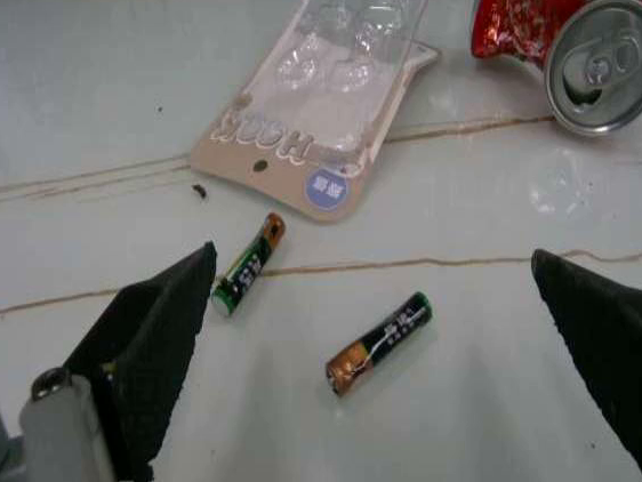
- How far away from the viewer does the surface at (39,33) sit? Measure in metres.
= 0.349
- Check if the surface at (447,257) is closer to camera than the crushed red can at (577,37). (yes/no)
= Yes
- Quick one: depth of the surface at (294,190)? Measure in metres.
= 0.176
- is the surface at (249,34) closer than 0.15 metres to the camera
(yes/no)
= No
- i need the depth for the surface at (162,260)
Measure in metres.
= 0.161
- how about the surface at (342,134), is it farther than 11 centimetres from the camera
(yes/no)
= Yes
